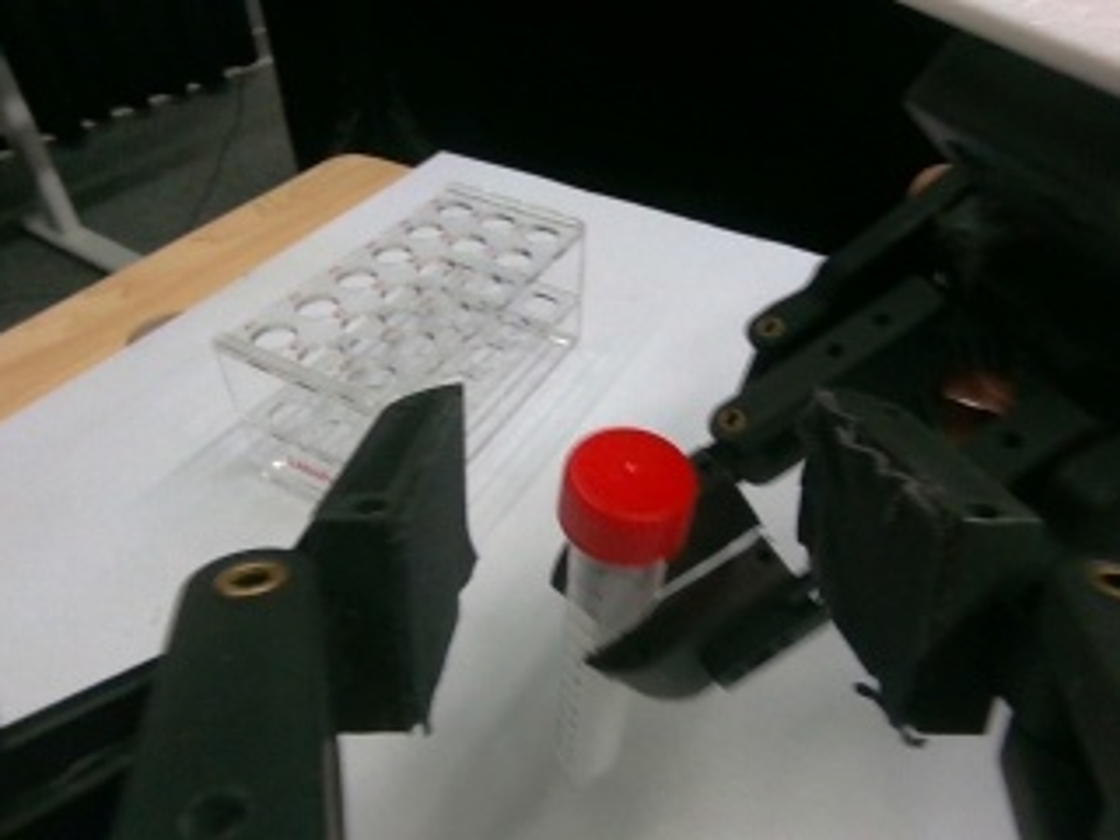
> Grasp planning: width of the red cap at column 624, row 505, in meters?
~0.019 meters
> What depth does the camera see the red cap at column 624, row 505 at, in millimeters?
~115 millimeters
